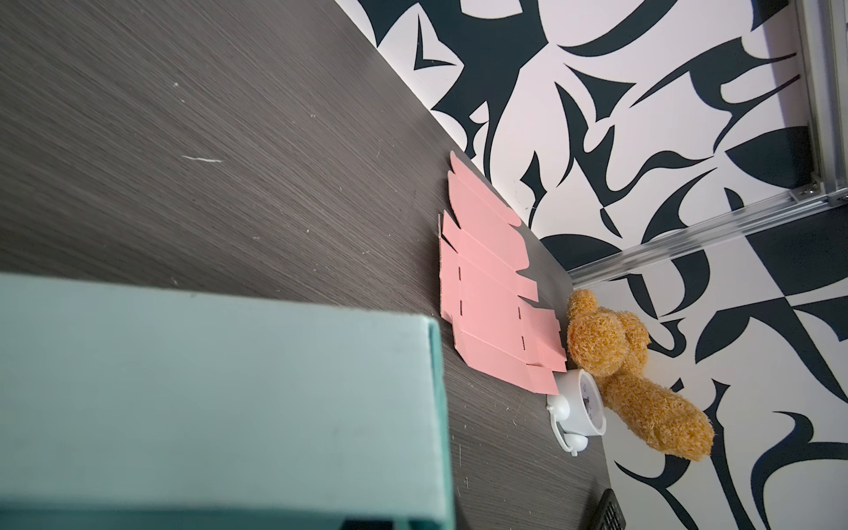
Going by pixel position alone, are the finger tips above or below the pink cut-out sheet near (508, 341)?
The finger tips appear below the pink cut-out sheet near (508, 341) in the photo.

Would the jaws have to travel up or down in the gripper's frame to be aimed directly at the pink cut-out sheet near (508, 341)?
Move down.

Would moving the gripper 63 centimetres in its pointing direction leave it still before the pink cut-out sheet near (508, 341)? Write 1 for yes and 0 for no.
0

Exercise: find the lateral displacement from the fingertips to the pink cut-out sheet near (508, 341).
That's 6 inches right.

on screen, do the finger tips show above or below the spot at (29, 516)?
The finger tips appear above the spot at (29, 516) in the photo.

